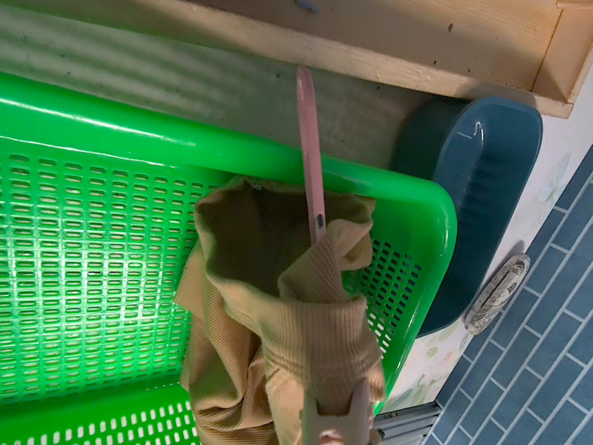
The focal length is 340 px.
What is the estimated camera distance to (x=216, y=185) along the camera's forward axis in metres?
0.255

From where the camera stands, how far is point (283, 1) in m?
0.235

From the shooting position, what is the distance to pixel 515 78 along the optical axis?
1.219 ft

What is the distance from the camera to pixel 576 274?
58.5 cm

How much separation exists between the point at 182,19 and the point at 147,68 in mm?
51

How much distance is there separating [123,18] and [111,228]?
119mm

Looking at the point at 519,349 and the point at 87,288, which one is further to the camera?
the point at 519,349

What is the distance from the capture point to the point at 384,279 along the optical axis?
31.4 centimetres

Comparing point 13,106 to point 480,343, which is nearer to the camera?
point 13,106

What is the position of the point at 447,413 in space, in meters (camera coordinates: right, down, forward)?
(0.349, 0.411, 0.709)

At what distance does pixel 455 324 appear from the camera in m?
0.580

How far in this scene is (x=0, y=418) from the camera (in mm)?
248

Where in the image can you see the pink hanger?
(310, 149)

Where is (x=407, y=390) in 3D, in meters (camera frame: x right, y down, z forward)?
(0.212, 0.297, 0.593)

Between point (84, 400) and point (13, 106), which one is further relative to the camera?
point (84, 400)

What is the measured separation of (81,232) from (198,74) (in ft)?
0.385

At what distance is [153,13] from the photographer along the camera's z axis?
17.4cm

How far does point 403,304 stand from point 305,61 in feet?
0.665
